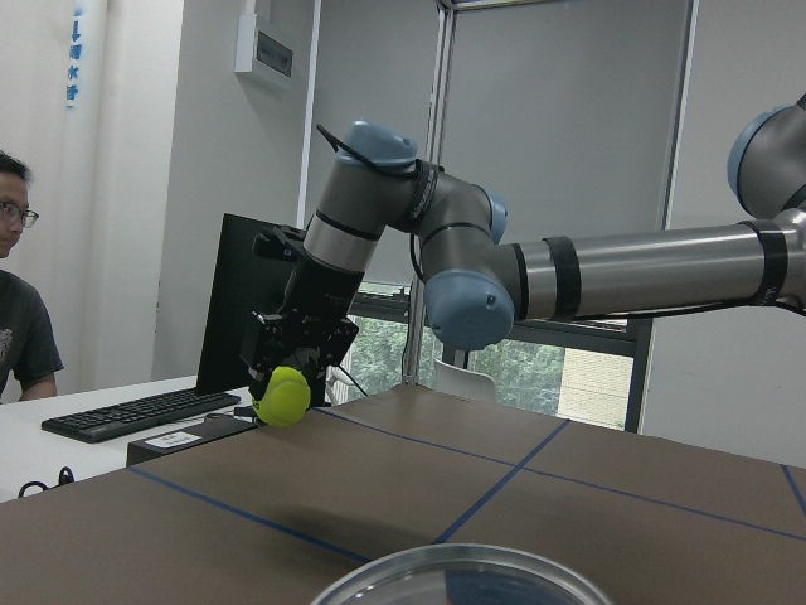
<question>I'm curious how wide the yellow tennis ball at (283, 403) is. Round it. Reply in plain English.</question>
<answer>Approximately 5 cm.</answer>
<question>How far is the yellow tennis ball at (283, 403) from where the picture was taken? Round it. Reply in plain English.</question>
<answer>It's 64 cm away.</answer>
